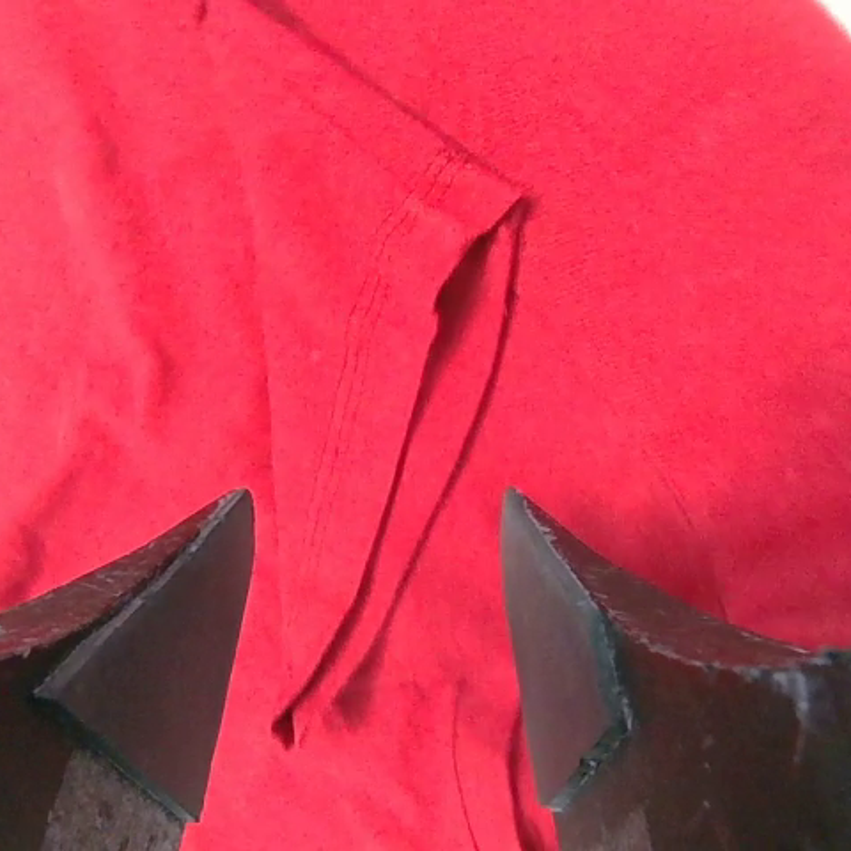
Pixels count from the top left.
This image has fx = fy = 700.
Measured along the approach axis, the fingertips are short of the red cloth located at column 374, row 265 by 7.1 cm.
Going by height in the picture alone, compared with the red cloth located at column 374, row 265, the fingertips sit lower.
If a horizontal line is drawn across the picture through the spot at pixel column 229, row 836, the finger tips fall above it.
